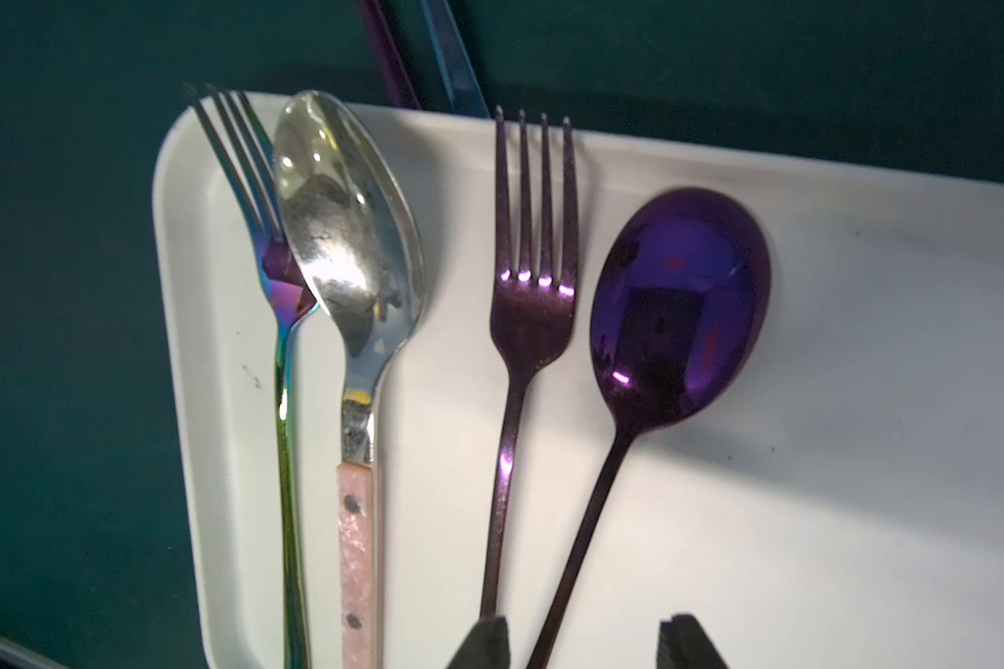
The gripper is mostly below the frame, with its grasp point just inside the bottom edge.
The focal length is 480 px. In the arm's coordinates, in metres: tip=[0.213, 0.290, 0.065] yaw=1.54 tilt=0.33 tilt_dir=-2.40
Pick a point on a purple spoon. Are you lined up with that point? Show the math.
Purple spoon: at (681, 296)
Going straight down, the gripper lands at: (613, 531)
Error right in the image ≈ 0.016 m
Error up in the image ≈ 0.067 m
Image right, in the arm's axes = (cos(yaw), sin(yaw)) = (cos(1.54), sin(1.54)) = (0.031, 1.000)
Image up, in the arm's axes = (-sin(yaw), cos(yaw)) = (-1.000, 0.031)
Move = error right · image right + error up · image up = 0.016 · (0.031, 1.000) + 0.067 · (-1.000, 0.031) = (-0.067, 0.018) m
New position = tip + move = (0.213, 0.290) + (-0.067, 0.018) = (0.146, 0.308) m
Length of the move = √((-0.067)² + 0.018²) = 0.069 m
Lined up (within 0.02 m)? 0.069 ≥ 0.02, so no
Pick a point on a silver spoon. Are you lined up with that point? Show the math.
Silver spoon: at (345, 214)
Going straight down, the gripper lands at: (613, 531)
Error right in the image ≈ -0.068 m
Error up in the image ≈ 0.084 m
Image right, in the arm's axes = (cos(yaw), sin(yaw)) = (cos(1.54), sin(1.54)) = (0.031, 1.000)
Image up, in the arm's axes = (-sin(yaw), cos(yaw)) = (-1.000, 0.031)
Move = error right · image right + error up · image up = -0.068 · (0.031, 1.000) + 0.084 · (-1.000, 0.031) = (-0.086, -0.065) m
New position = tip + move = (0.213, 0.290) + (-0.086, -0.065) = (0.127, 0.225) m
Length of the move = √((-0.086)² + (-0.065)²) = 0.108 m
Lined up (within 0.02 m)? 0.108 ≥ 0.02, so no
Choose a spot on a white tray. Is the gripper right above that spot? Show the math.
White tray: at (944, 523)
Going straight down, the gripper lands at: (613, 531)
Error right in the image ≈ 0.086 m
Error up in the image ≈ 0.014 m
Image right, in the arm's axes = (cos(yaw), sin(yaw)) = (cos(1.54), sin(1.54)) = (0.031, 1.000)
Image up, in the arm's axes = (-sin(yaw), cos(yaw)) = (-1.000, 0.031)
Move = error right · image right + error up · image up = 0.086 · (0.031, 1.000) + 0.014 · (-1.000, 0.031) = (-0.011, 0.086) m
New position = tip + move = (0.213, 0.290) + (-0.011, 0.086) = (0.202, 0.376) m
Length of the move = √((-0.011)² + 0.086²) = 0.087 m
Lined up (within 0.02 m)? 0.087 ≥ 0.02, so no
